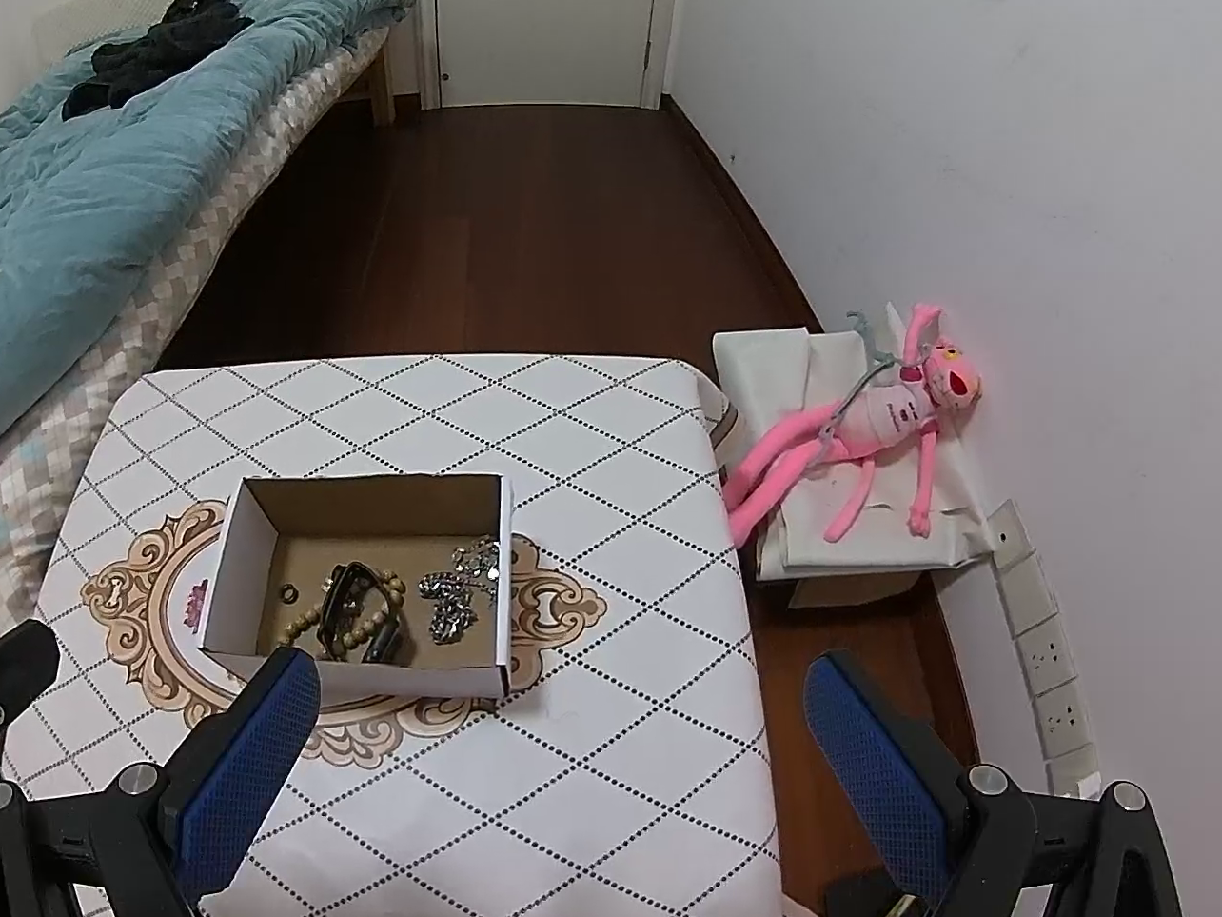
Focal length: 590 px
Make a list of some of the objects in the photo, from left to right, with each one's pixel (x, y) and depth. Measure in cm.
1. open cardboard box: [280, 541]; 39.1 cm
2. wooden bead bracelet: [392, 588]; 37.2 cm
3. pink panther plush toy: [870, 422]; 74.2 cm

